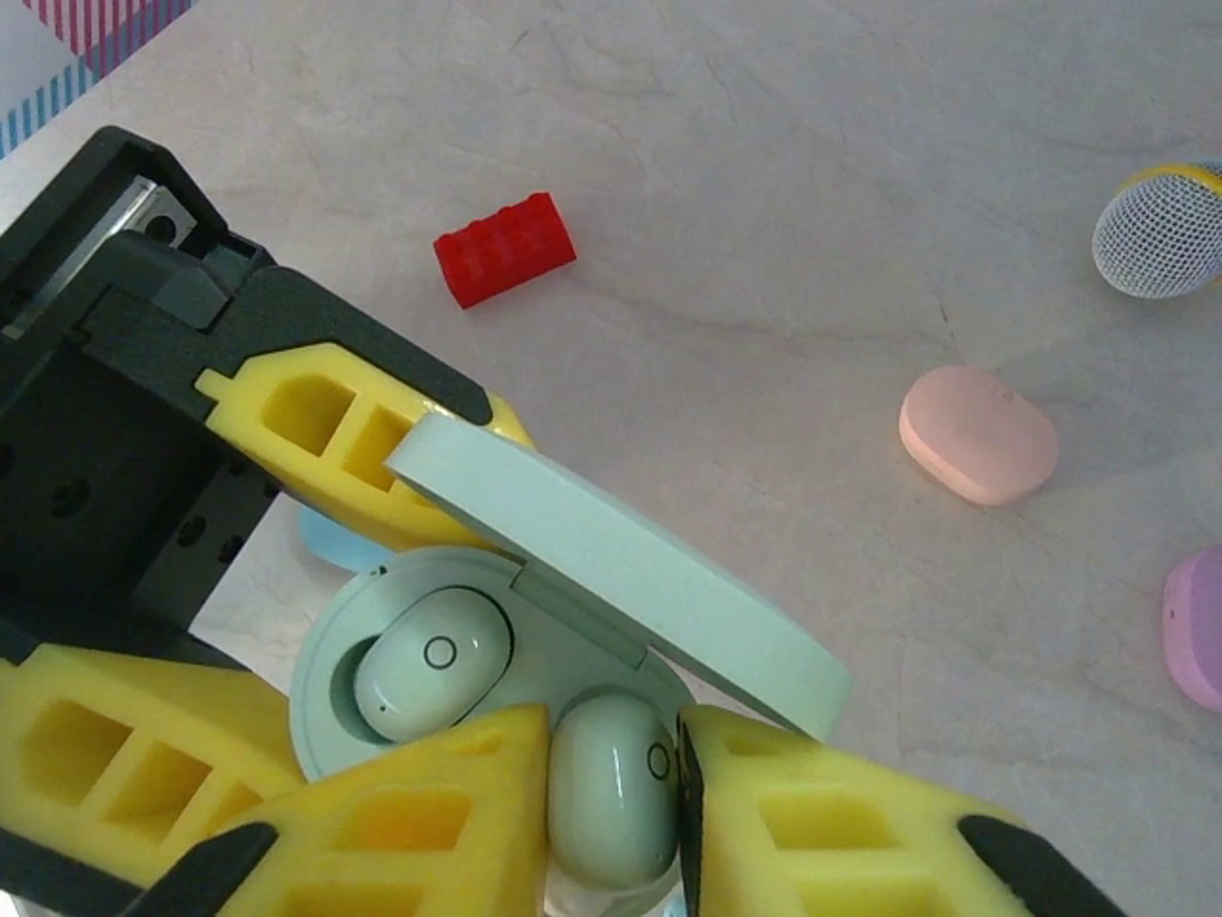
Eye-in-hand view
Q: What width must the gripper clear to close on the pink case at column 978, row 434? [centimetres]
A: 5.9
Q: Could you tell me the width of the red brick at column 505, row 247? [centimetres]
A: 3.5
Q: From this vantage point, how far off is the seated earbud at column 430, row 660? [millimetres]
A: 94
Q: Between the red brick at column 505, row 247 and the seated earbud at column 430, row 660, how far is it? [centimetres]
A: 30.1
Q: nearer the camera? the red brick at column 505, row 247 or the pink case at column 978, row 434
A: pink case
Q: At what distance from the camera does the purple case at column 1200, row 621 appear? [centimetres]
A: 25.0
